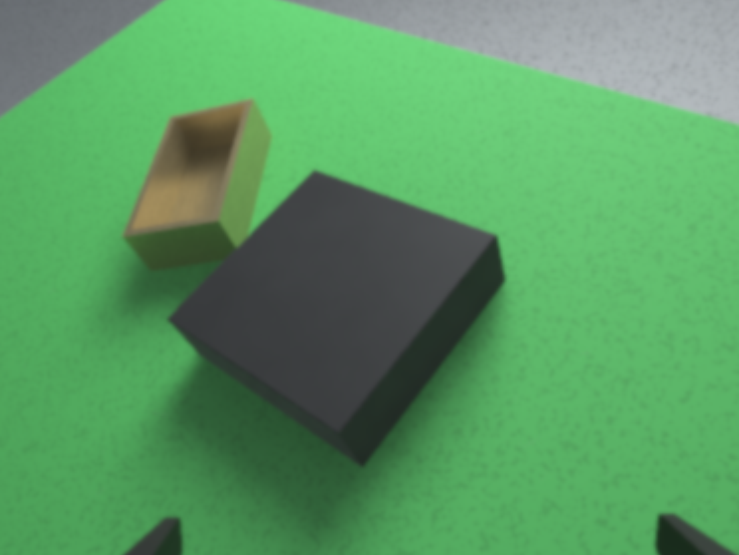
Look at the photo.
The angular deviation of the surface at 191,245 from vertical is 0 degrees.
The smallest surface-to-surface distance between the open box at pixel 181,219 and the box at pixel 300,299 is 3.8 centimetres.
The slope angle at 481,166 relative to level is 0 degrees.
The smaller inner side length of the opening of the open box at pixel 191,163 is 7.0 centimetres.
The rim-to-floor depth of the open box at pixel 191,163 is 3.5 centimetres.
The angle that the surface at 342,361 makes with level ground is 0 degrees.
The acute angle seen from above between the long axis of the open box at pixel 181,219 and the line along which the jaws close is 86 degrees.
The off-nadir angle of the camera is 43 degrees.
